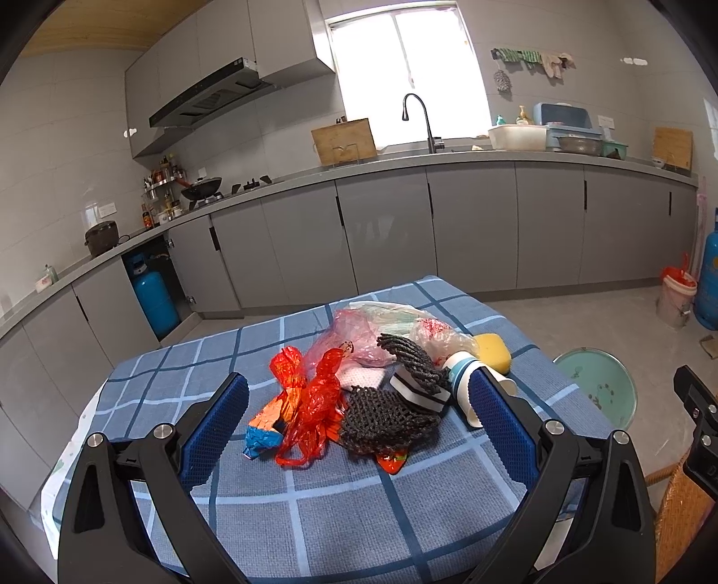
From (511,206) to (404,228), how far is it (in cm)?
52.8

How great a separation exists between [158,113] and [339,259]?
168.2cm

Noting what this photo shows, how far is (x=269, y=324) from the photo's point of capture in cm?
59.0

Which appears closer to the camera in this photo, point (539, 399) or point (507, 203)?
point (539, 399)

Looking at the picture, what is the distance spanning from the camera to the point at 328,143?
1.478 m

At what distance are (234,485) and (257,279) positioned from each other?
143.1 centimetres

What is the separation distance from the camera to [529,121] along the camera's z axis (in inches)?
44.41

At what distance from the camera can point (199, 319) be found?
1.862 metres

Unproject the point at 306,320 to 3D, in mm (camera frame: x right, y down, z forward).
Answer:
(-102, 53, 567)

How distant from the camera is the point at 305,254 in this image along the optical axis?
4.695 ft

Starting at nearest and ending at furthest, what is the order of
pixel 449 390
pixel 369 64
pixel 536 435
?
1. pixel 536 435
2. pixel 449 390
3. pixel 369 64

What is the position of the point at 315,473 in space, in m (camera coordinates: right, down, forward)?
(-0.045, 0.200, 0.263)

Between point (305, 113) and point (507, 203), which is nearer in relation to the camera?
point (507, 203)

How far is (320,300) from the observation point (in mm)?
1549

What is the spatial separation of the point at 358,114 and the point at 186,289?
1696 millimetres

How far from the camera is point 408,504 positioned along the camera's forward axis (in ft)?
0.694

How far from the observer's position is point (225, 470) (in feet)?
0.891

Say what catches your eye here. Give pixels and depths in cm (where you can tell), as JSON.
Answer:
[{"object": "clear plastic bag", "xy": [360, 331]}, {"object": "paper cup", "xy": [462, 380]}, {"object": "blue checked tablecloth", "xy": [314, 503], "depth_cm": 22.7}, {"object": "red plastic bag", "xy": [314, 404], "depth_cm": 30.5}, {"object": "yellow sponge", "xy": [494, 353], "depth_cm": 34.1}]
